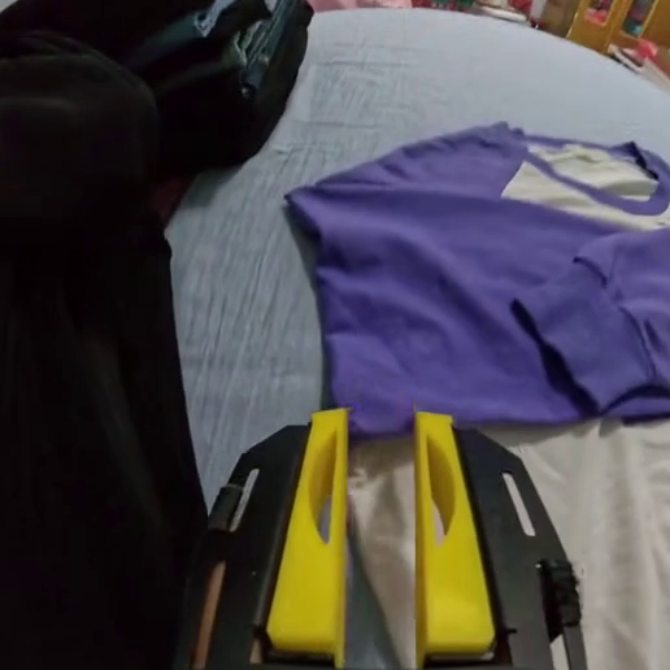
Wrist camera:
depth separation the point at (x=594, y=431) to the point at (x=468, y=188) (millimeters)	103
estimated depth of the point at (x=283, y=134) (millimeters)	357
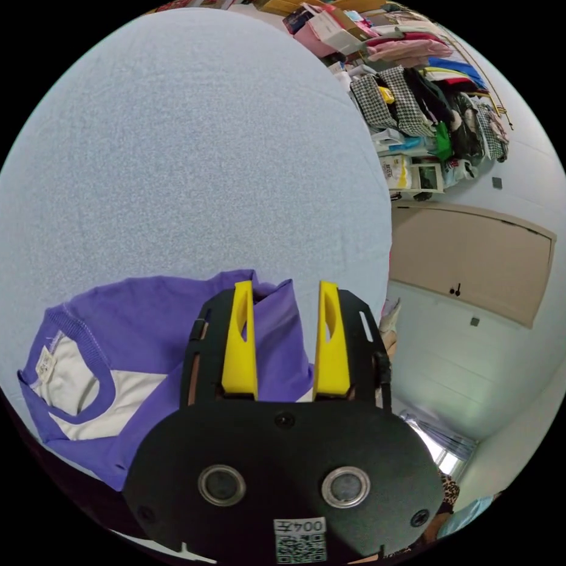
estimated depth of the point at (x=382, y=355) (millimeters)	70
